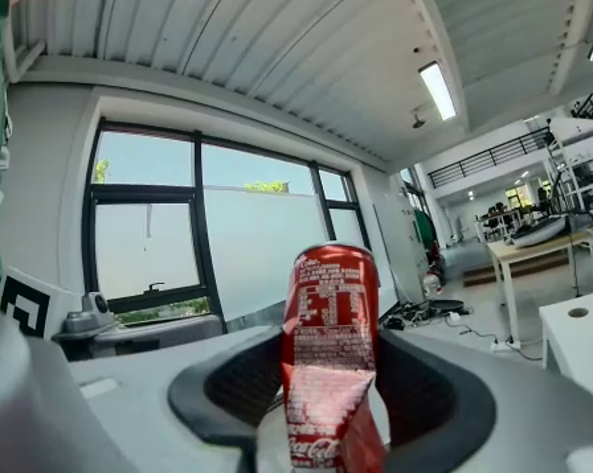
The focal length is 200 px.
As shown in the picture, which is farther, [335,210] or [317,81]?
[335,210]

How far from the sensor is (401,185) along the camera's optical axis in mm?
4542

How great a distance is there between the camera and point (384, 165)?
3926 millimetres

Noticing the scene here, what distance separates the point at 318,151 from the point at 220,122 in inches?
54.57

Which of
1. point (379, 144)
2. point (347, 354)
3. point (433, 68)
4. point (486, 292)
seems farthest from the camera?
point (379, 144)

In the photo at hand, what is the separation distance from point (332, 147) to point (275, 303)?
2.28 metres

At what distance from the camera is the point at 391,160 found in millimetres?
3915

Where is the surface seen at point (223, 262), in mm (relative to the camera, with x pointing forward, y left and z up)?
(1811, 673, -234)

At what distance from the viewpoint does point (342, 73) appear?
1.69 meters

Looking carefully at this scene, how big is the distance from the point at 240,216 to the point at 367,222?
2193 mm

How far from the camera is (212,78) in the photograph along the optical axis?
154.7 cm

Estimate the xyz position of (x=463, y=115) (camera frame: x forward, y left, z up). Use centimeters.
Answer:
(210.2, -248.6, 188.9)

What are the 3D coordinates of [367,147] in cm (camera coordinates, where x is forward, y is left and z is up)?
(331.2, -126.3, 165.6)

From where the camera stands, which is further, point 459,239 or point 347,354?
point 459,239

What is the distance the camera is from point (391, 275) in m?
3.00

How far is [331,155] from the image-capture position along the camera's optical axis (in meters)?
2.83

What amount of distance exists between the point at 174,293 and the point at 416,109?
364.5 cm

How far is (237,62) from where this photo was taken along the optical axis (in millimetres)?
1438

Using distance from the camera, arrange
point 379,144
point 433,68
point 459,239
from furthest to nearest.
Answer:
point 459,239
point 379,144
point 433,68

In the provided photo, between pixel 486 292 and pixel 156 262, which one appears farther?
pixel 486 292

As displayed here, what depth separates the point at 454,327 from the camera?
1.61 meters

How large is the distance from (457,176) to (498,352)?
14.066 feet

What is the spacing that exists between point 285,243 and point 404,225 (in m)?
1.85
